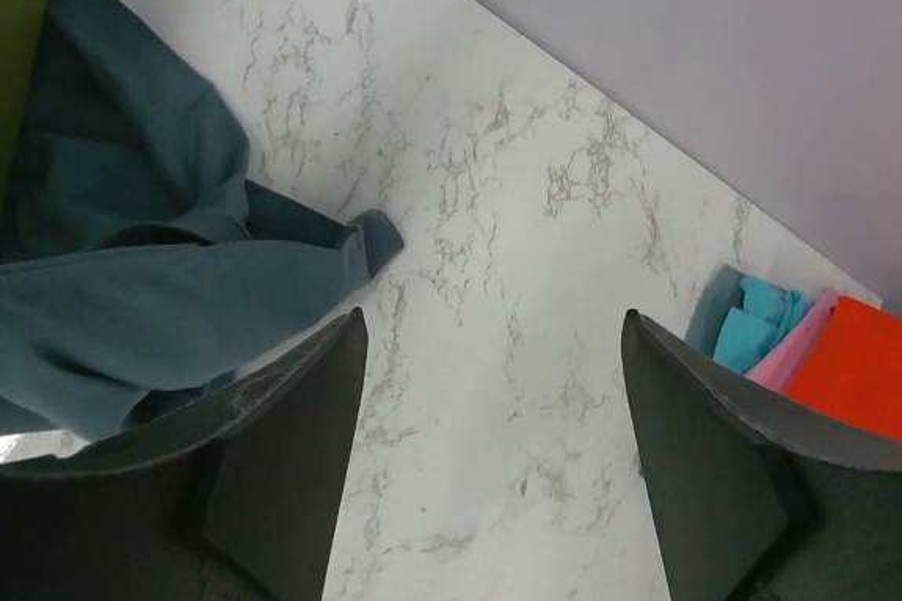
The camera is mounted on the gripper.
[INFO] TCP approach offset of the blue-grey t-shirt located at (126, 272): 4.2 in
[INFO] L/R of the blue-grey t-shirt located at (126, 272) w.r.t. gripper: Left
